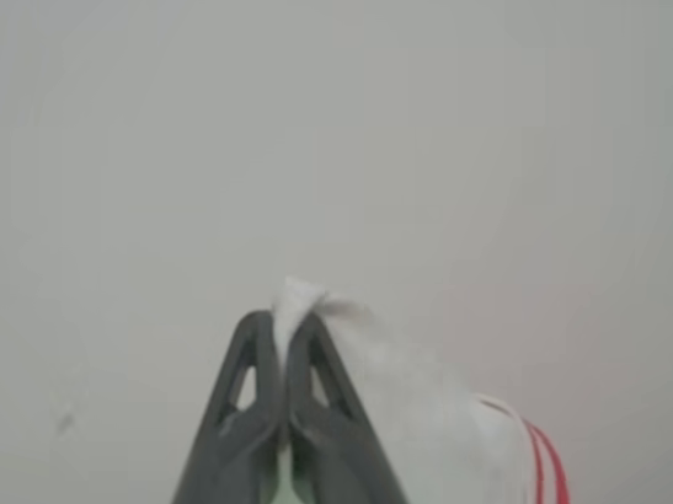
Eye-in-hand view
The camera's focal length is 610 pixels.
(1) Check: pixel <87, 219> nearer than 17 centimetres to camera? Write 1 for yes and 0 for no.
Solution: 0
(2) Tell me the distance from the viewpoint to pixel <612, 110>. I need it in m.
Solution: Approximately 0.390 metres.
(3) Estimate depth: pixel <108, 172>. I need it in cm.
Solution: The camera is 30.7 centimetres from pixel <108, 172>.
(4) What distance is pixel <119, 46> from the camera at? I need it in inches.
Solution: I'd say 12.4 inches.
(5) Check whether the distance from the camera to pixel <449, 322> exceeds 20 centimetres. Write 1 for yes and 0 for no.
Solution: 1
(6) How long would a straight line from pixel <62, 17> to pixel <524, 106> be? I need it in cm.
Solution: It's about 27.4 centimetres.
